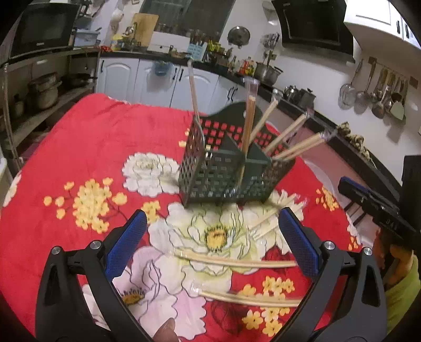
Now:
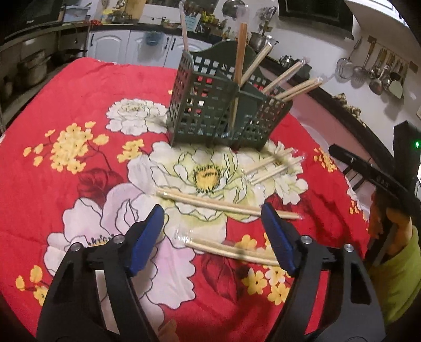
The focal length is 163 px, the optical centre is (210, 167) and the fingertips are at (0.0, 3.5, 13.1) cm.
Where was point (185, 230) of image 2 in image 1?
[198, 284]
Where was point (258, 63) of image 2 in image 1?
[264, 120]
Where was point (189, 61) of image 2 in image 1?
[200, 137]
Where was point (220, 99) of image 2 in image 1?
[228, 168]
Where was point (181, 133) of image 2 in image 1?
[193, 196]
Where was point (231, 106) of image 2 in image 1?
[238, 173]
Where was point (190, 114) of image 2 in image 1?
[201, 181]
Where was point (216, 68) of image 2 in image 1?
[224, 130]
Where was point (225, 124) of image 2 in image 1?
[233, 187]
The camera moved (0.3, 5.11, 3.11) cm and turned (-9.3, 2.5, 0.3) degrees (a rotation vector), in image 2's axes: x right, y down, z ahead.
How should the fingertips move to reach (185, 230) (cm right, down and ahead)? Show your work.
Match in image 1: (198, 284)
Lens distortion: too large to triangulate
Depth ≈ 14.2 cm
Right of the camera ≈ -2.3 cm
Down from the camera ≈ 5.9 cm
Offset = (right, down, depth) - fingertips = (-2.3, 5.9, 14.2) - (0.0, 3.5, 13.1) = (-2.3, 2.4, 1.1) cm
Between the fingers? no
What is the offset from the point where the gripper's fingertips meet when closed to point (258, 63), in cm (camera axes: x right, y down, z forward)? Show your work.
Match in image 1: (264, 120)
Lens distortion: too large to triangulate
Depth ≈ 21.8 cm
Right of the camera ≈ 7.9 cm
Down from the camera ≈ -17.1 cm
Offset = (right, down, depth) - fingertips = (7.9, -17.1, 21.8) - (0.0, 3.5, 13.1) = (7.9, -20.6, 8.7) cm
Between the fingers? no
